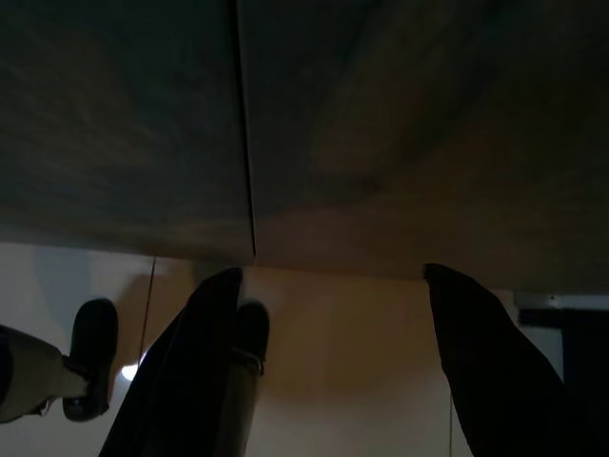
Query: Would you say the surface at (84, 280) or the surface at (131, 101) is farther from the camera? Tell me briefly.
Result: The surface at (84, 280) is further away.
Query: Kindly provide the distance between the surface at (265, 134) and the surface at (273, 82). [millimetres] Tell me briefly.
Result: Straight line: 31 millimeters.
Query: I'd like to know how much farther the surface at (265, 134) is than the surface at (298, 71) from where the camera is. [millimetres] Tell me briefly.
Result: Estimated 36 millimeters.
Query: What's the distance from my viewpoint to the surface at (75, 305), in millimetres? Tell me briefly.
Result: Its depth is about 638 millimeters.
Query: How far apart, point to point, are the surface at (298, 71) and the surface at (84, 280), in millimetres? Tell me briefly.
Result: About 671 millimeters.
